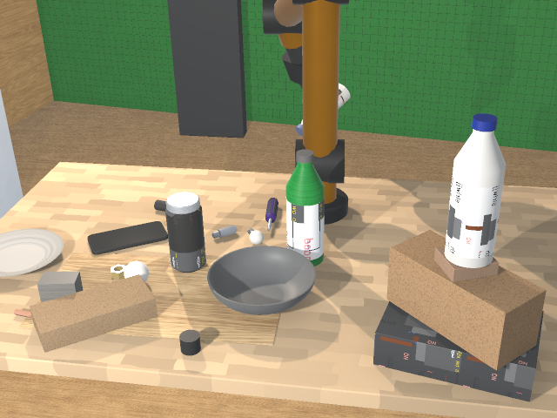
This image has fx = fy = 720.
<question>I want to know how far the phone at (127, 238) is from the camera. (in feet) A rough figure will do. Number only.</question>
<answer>5</answer>
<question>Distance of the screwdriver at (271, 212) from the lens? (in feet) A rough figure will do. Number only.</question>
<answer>5</answer>
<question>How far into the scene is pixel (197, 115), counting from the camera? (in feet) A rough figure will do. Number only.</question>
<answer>13</answer>
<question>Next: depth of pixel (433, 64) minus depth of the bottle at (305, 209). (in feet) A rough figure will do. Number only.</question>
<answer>8</answer>
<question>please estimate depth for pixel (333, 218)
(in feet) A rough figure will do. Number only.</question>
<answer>5</answer>
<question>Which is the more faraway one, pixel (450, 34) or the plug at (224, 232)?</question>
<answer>pixel (450, 34)</answer>
